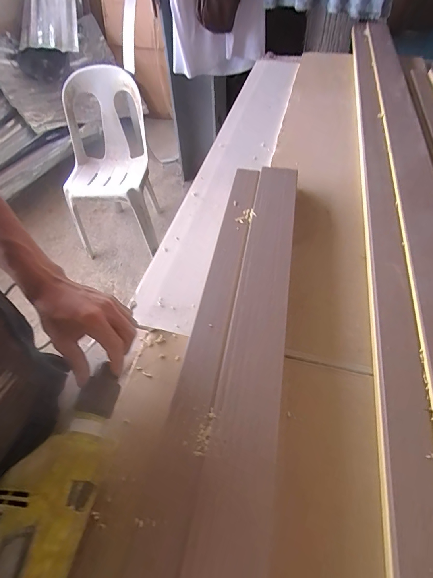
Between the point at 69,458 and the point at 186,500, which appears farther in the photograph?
the point at 186,500

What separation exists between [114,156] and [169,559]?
5.922 feet

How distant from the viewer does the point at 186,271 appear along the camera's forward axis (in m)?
0.51

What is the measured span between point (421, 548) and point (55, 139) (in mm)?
2826

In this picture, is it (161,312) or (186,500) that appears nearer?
(186,500)

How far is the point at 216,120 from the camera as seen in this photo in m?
2.02

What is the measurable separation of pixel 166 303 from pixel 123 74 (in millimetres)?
1592

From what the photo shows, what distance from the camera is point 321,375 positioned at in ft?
1.28

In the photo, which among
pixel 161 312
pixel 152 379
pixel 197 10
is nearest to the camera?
pixel 152 379

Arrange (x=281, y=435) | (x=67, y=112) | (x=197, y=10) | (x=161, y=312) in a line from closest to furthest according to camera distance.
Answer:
(x=281, y=435) → (x=161, y=312) → (x=197, y=10) → (x=67, y=112)

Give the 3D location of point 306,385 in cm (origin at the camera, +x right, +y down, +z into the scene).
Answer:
(11.1, 11.8, 38.1)

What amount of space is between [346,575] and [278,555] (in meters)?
0.06

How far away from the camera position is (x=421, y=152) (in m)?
0.73

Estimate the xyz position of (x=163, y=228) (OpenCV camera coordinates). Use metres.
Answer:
(-0.343, -0.392, 2.020)

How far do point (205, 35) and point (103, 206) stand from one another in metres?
1.16

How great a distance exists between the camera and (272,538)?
0.29 metres

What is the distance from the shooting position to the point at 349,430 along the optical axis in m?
0.34

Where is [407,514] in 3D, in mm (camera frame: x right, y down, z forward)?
(171, 202, 278)

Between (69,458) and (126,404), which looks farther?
(126,404)

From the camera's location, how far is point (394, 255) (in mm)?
477

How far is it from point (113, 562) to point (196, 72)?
1907mm

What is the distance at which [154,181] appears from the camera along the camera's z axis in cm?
237.4

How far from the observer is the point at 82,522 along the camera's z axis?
0.865ft
